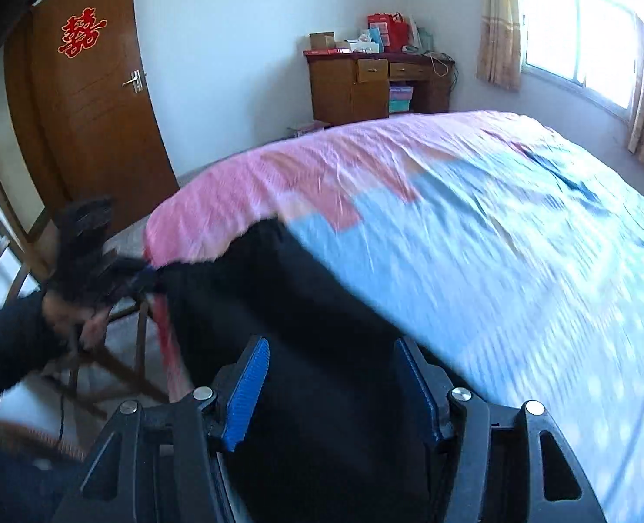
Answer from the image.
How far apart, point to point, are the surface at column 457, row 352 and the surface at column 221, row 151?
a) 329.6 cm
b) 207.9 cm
b)
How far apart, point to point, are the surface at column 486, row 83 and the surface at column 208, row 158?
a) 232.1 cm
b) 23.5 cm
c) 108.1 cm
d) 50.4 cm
a)
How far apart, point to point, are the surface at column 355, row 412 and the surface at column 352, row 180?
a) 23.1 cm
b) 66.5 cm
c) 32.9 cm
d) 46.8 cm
c)
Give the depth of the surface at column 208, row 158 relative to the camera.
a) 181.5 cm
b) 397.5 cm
a)
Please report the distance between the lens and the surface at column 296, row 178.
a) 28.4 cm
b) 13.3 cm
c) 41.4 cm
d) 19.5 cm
c)
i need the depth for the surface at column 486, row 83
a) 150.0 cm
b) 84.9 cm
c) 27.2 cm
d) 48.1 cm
a)
